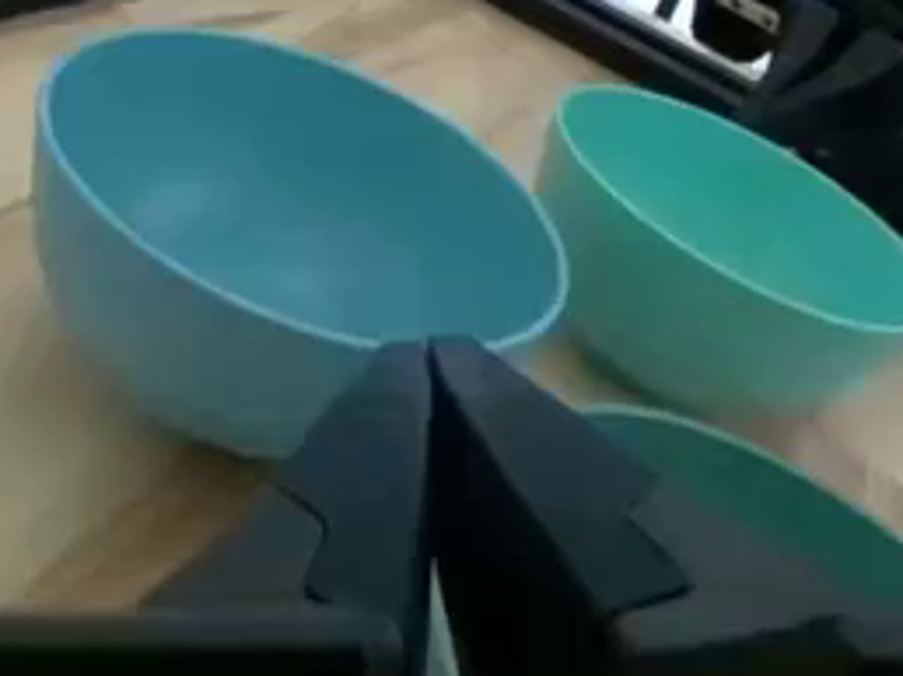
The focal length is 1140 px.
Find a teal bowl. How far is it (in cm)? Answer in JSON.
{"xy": [750, 295], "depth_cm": 34.8}
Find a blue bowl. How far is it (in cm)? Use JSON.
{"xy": [285, 225], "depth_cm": 37.0}
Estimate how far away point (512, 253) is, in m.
0.335
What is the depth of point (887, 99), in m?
0.498
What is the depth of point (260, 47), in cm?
36.3
